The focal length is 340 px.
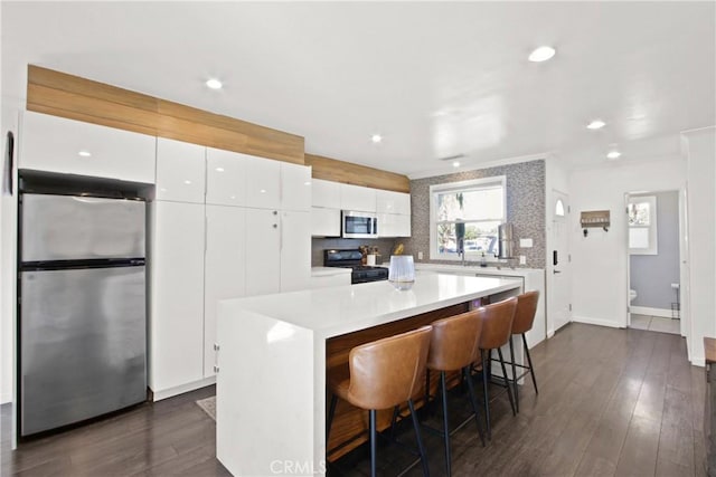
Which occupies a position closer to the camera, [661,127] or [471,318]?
[471,318]

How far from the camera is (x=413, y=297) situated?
216 cm

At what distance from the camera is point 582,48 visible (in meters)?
2.11

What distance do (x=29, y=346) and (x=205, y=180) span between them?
1674mm

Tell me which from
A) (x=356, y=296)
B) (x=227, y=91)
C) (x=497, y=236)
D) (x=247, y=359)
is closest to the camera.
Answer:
(x=247, y=359)

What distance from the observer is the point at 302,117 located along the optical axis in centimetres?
331

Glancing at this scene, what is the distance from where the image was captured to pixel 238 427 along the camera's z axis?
180 centimetres

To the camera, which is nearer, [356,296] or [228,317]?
[228,317]

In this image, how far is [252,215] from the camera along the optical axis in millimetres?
3346

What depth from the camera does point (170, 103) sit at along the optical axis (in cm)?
292

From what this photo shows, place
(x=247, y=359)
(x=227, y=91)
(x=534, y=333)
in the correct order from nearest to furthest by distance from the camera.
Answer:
(x=247, y=359) → (x=227, y=91) → (x=534, y=333)

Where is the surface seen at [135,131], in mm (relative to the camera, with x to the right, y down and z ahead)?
(-1783, -862, 2717)

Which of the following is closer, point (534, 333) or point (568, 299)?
point (534, 333)

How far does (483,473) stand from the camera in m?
1.90

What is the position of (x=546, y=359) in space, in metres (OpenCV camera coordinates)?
(2.11, 1.35, 3.79)

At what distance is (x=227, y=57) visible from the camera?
2.24 meters

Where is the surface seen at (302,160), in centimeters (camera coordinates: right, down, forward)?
(-64, -90, 389)

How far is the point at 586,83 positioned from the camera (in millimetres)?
2568

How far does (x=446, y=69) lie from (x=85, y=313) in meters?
3.10

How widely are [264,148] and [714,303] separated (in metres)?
4.98

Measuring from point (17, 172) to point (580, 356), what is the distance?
5.34 m

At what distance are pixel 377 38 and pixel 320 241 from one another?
3.42m

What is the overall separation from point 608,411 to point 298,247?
308cm
